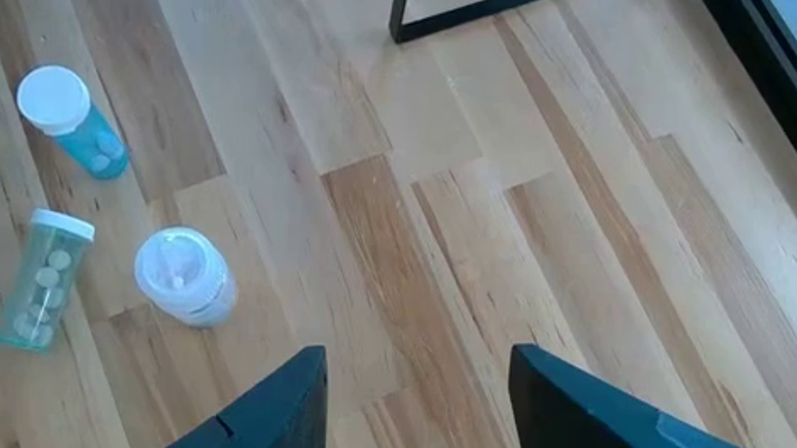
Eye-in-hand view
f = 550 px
Q1. The gripper is over the white bottle near (186,281) and must go to the blue bottle near (54,103). Which way across the image should it move, left or right?
A. right
B. left
A1. B

Q2. With image rows numbered from the top starting at zero, is the row number of the white bottle near (186,281) smaller than that of the blue bottle near (54,103)?
A. no
B. yes
A2. A

Q3. Of two statements, 'the white bottle near (186,281) is left of the centre' and 'the white bottle near (186,281) is right of the centre', which is true, the second or the first?
A. the second
B. the first
A3. B

Q4. Annotating this image, I draw a line starting at the gripper and ending at the blue bottle near (54,103). Does it head right or left?
A. left
B. right
A4. A

